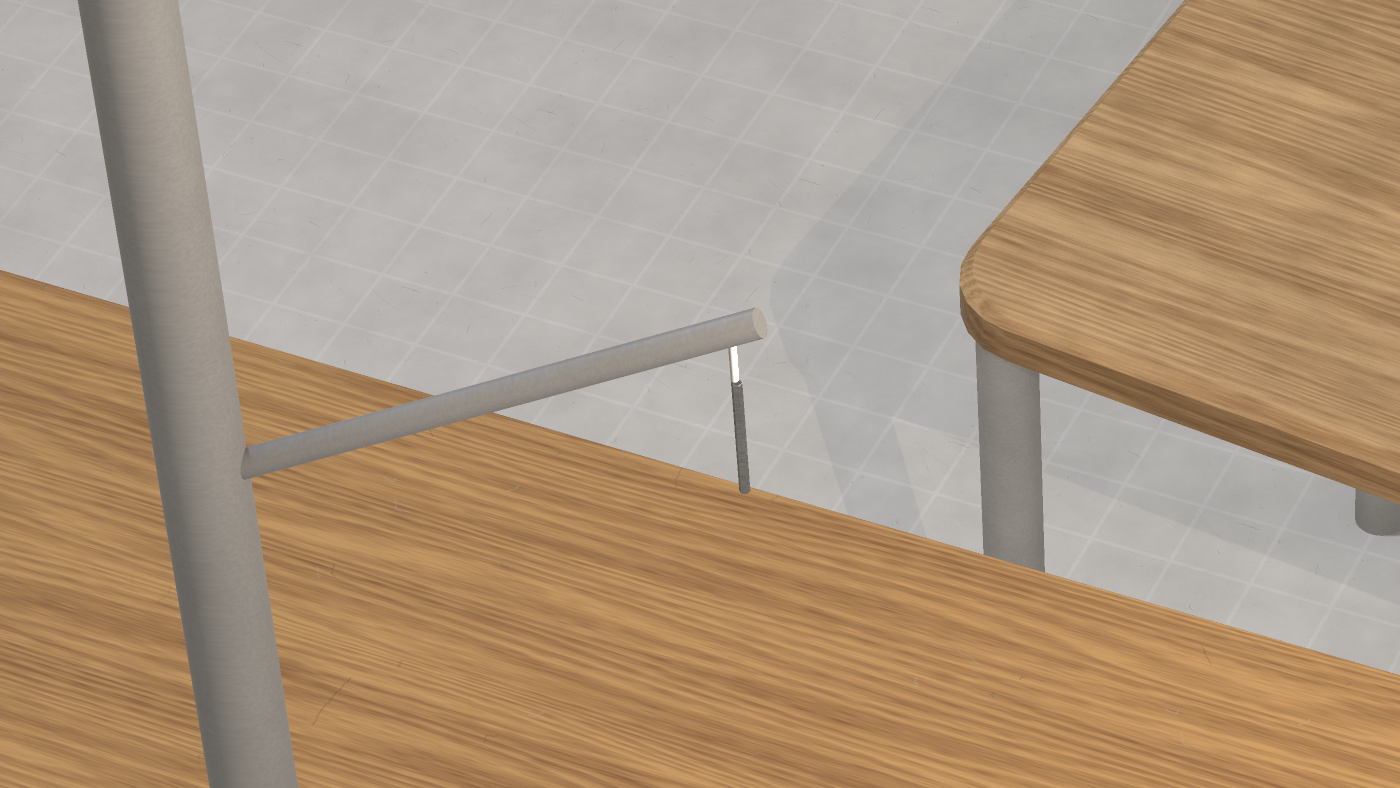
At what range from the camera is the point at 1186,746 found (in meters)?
1.95

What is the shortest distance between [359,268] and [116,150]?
1770mm

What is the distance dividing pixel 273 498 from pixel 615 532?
4.87 inches

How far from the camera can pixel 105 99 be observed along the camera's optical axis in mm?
1545

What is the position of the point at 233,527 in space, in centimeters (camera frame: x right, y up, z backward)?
(-13.1, -3.8, -164.9)

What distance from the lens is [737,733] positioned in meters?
1.97

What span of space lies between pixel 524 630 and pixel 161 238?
1.513ft

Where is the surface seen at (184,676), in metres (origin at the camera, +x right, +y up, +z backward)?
(-0.176, -0.097, -2.003)

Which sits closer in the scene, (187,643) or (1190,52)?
(187,643)

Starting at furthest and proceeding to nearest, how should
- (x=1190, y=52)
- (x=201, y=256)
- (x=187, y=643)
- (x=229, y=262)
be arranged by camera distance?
(x=229, y=262)
(x=1190, y=52)
(x=187, y=643)
(x=201, y=256)

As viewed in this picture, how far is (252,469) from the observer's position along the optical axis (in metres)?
1.64

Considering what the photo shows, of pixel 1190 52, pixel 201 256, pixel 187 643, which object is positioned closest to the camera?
pixel 201 256

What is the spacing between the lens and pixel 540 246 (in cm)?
333.0

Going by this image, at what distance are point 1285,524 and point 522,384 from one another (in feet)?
5.14

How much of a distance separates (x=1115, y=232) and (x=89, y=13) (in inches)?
44.71

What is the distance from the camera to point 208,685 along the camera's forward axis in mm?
1690

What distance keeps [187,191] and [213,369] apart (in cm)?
6.4

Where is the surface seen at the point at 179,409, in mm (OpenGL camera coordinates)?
(-143, -4, -1615)

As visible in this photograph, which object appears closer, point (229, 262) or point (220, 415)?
point (220, 415)

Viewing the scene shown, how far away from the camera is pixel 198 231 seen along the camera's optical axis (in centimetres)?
157.8

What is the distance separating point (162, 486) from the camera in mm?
1643

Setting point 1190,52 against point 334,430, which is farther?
point 1190,52

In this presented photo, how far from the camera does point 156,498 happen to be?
2070 mm
